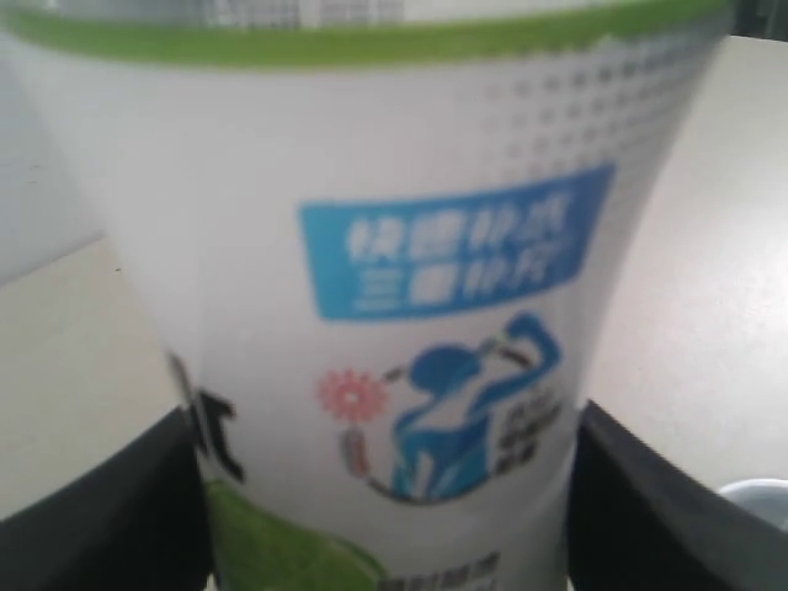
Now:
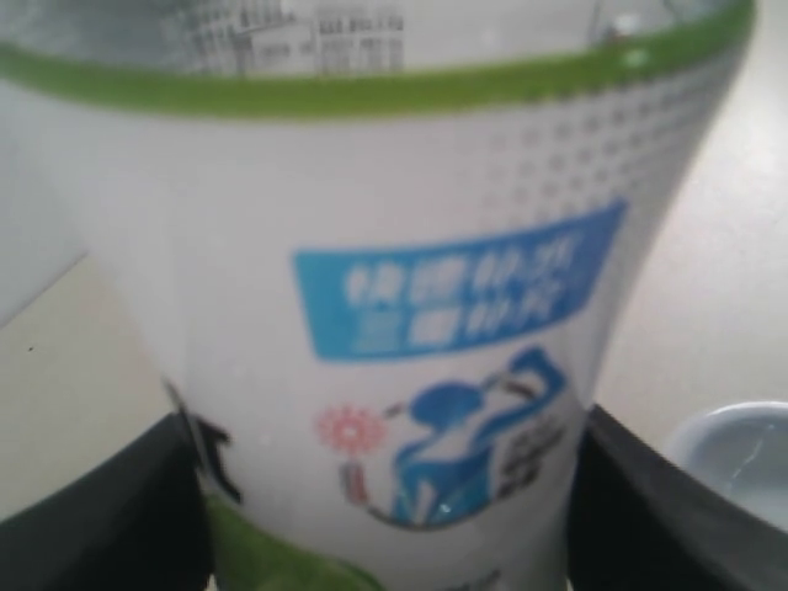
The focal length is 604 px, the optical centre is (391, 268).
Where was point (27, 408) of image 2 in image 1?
[117, 324]
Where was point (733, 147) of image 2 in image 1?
out of view
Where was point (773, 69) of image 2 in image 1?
out of view
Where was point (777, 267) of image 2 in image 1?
out of view
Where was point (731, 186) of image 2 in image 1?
out of view
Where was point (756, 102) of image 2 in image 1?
out of view
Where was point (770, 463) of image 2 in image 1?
out of view
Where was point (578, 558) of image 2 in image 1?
on the gripper
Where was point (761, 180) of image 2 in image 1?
out of view
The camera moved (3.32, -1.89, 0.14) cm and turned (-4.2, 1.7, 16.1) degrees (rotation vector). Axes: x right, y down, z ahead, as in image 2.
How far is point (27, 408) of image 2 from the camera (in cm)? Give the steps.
Same point in image 1: (117, 324)
Lens distortion: small
With the camera's turn undone = (117, 324) rotated by (4.2, -1.7, -16.1) degrees = (118, 357)
Disparity in x = 118 - 27 = 91 px
Pixels from centre = 118 - 391 = -273 px
Depth = (focal length * move right - pixels from centre * move ahead) / disparity = (604 * 3.32 - (-273) * 0.14) / 91 = (2005.28 - (-38.22)) / 91 = 2043.5 / 91 = 22.5 cm
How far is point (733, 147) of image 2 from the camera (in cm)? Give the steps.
Same point in image 1: out of view, so can't triangulate
Estimated depth: about 26.2 cm
